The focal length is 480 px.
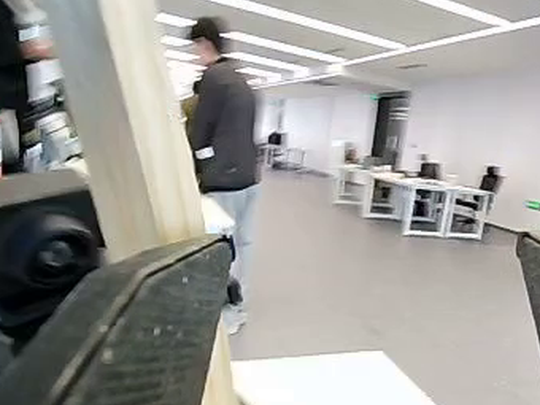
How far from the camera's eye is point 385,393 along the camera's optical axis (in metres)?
0.719

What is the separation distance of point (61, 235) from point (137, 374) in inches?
5.99

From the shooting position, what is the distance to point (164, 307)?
0.080 meters

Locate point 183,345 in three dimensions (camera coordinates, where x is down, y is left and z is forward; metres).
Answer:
(0.025, 0.014, 0.086)

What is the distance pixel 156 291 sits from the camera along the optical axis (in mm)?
78

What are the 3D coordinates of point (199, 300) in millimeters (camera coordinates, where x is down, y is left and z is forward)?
(18, 13, 92)

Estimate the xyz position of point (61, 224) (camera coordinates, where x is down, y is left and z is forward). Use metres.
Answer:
(0.009, 0.082, 0.215)

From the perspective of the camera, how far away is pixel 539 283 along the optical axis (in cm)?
7.5

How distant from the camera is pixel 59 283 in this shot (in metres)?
0.215

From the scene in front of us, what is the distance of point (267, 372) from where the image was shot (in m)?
0.766

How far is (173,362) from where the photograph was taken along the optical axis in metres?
0.083

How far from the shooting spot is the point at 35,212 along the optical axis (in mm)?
213

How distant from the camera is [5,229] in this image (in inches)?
8.22
